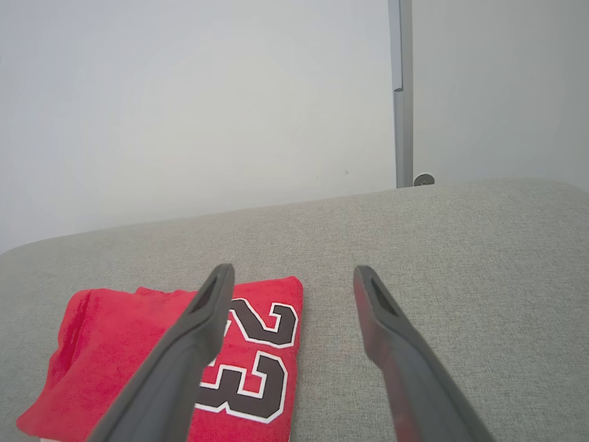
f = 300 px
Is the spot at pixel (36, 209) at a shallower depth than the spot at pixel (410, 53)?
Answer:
no
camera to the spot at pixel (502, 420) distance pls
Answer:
0.174 m
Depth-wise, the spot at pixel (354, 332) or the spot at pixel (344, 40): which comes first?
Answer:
the spot at pixel (354, 332)
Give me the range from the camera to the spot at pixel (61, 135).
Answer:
0.691 m
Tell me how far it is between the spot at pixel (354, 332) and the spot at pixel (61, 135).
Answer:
0.790 m
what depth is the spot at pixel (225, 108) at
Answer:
0.633 m
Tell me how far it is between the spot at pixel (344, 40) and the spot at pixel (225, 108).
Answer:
0.259 m
